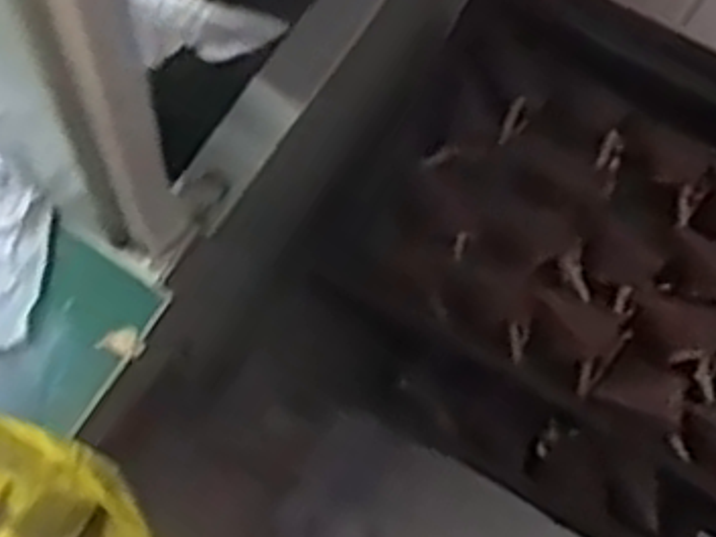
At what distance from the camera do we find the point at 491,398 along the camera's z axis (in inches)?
45.29

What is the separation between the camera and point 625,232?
113.8cm

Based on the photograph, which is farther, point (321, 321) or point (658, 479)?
point (321, 321)

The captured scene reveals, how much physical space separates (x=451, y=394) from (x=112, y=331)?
20.36 inches

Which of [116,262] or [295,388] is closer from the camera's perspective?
[116,262]

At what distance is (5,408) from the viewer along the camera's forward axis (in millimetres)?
677

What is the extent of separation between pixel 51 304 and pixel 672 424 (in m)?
0.58

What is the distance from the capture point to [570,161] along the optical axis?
1.14 metres

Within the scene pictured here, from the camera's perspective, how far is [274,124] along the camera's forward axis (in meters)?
0.78

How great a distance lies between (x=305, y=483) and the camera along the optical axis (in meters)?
1.31

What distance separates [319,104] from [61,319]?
40.9 cm

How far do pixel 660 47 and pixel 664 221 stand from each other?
165mm

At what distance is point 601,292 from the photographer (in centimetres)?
112.9

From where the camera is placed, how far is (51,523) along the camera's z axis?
0.67 metres

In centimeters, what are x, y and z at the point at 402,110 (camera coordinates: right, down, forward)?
(3.5, -12.7, 107.0)

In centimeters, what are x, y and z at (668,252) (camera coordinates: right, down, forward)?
(25.8, -1.5, 114.6)

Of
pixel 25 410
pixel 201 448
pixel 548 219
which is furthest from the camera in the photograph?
pixel 201 448

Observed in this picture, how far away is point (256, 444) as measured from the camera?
1318 millimetres

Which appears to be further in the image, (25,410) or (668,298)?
(668,298)

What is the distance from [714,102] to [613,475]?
32.3 cm

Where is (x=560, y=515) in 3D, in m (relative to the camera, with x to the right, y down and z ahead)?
(0.170, 0.209, 1.168)

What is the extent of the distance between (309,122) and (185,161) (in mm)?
282

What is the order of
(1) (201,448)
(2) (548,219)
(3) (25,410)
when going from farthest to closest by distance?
(1) (201,448), (2) (548,219), (3) (25,410)
